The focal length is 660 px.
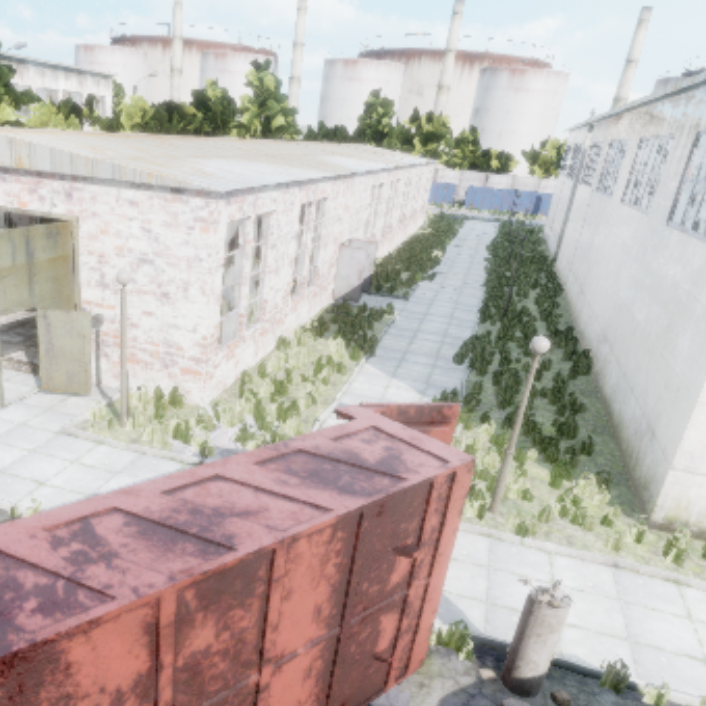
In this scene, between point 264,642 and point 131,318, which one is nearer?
point 264,642

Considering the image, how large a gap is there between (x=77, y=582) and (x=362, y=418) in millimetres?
4459

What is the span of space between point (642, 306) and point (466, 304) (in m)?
13.0

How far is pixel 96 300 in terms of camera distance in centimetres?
1584

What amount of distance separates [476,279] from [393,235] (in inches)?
315

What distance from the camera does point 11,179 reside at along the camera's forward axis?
50.8 feet

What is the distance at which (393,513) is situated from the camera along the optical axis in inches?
267

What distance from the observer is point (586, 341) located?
25676 mm

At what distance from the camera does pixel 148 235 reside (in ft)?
49.7

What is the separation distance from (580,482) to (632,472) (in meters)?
1.73

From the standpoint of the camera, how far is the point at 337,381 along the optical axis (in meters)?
19.2

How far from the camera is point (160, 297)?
15493mm

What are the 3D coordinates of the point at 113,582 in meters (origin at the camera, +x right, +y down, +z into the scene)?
(-1.76, 1.68, 4.50)

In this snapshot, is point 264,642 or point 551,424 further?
point 551,424

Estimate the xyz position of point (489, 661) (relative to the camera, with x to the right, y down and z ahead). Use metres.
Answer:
(1.84, 4.22, 8.94)

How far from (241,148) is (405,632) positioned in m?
22.3

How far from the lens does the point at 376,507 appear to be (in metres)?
6.50

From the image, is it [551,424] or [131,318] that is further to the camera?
[551,424]

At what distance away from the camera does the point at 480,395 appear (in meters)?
19.6

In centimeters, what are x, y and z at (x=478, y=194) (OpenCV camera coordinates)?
(1297, -1670, 7939)

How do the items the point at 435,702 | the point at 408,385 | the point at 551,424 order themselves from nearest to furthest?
the point at 435,702
the point at 551,424
the point at 408,385

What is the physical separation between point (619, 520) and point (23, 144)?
14982 mm

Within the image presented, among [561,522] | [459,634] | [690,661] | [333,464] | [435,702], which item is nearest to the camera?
[333,464]
